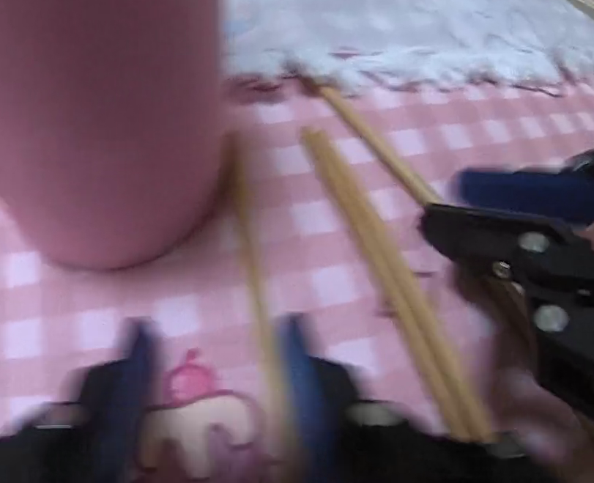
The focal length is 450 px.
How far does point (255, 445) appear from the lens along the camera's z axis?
0.11 m

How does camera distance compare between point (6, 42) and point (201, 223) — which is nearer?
point (6, 42)

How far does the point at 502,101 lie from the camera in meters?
0.19

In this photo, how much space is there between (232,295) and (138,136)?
5.9cm

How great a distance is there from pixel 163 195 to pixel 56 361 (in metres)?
0.06

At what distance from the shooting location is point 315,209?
151 millimetres

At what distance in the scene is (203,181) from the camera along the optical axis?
0.418ft

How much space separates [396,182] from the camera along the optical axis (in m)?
0.16

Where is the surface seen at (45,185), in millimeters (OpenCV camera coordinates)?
(-57, -13, 91)

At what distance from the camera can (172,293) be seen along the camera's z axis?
0.13 metres

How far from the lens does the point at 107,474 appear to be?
6.5cm

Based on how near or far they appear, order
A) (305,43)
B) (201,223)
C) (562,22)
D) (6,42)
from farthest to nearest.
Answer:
(562,22), (305,43), (201,223), (6,42)

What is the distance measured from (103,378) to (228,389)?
0.134 ft

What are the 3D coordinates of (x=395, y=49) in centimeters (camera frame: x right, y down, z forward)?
(4.9, -8.8, 19.4)

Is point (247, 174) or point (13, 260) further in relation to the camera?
point (247, 174)

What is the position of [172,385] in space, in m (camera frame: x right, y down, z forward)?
(-0.033, 0.041, 0.118)

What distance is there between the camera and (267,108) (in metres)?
0.17

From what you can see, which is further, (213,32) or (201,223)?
(201,223)

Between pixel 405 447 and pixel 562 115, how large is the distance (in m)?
0.20

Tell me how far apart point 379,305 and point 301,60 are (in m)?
0.10

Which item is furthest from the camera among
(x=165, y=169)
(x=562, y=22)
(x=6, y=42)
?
(x=562, y=22)

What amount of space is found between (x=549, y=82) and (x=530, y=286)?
0.16 metres

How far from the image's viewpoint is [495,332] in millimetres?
139
